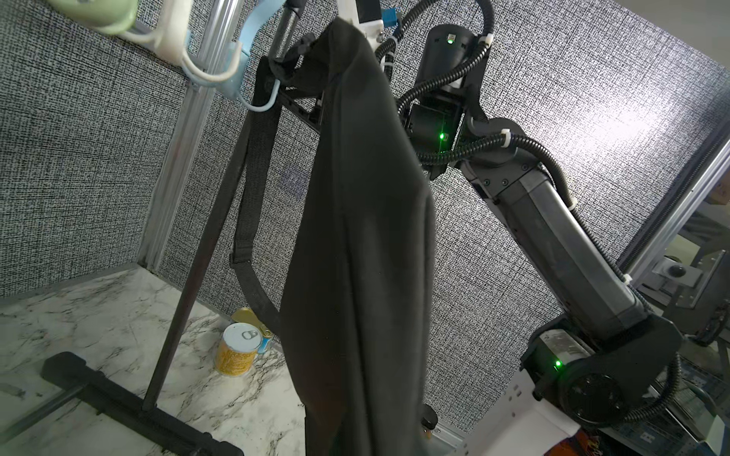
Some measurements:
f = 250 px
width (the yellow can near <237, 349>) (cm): 6.7
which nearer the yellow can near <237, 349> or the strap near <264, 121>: strap
